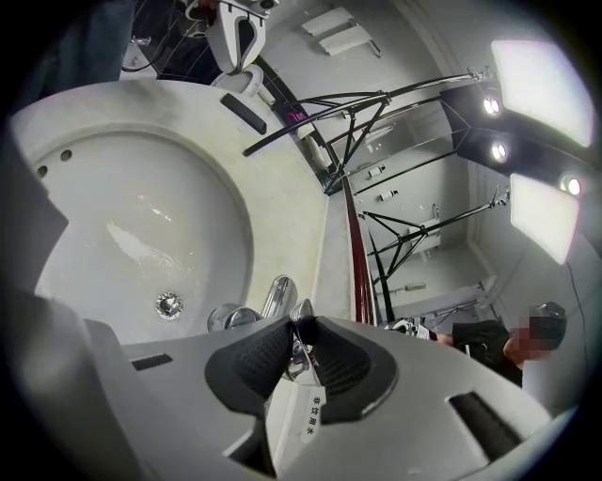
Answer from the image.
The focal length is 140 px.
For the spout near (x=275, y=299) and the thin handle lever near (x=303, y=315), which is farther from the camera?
the spout
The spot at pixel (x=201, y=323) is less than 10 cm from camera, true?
nope
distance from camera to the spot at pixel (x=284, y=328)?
8.9 cm
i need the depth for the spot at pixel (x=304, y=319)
9.8 cm
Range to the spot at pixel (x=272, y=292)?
22.9 cm
